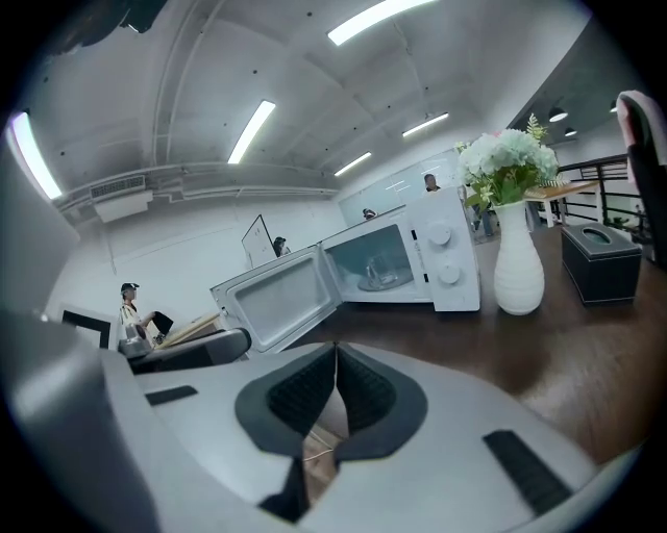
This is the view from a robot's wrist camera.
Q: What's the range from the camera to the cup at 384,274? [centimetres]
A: Approximately 46.4 centimetres
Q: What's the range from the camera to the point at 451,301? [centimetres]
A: Approximately 27.9 centimetres
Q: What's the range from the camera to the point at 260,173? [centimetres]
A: Approximately 339.4 centimetres
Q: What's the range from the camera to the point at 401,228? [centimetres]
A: Approximately 33.3 centimetres
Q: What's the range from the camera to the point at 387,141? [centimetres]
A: Approximately 408.9 centimetres
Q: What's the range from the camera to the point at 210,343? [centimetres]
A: Approximately 10.6 centimetres
